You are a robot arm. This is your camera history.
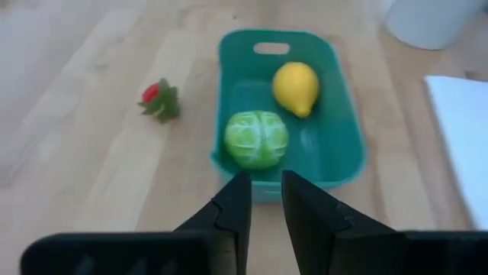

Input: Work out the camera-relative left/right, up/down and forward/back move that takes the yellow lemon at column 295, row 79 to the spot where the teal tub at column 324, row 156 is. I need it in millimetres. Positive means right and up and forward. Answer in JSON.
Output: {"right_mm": 25, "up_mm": -70, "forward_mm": -4}
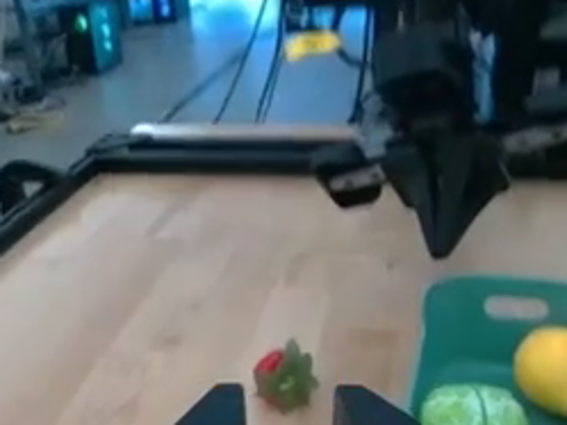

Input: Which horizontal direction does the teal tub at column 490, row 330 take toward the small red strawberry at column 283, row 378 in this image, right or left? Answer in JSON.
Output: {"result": "left"}
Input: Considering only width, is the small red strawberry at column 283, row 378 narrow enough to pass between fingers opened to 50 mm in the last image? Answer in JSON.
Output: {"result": true}
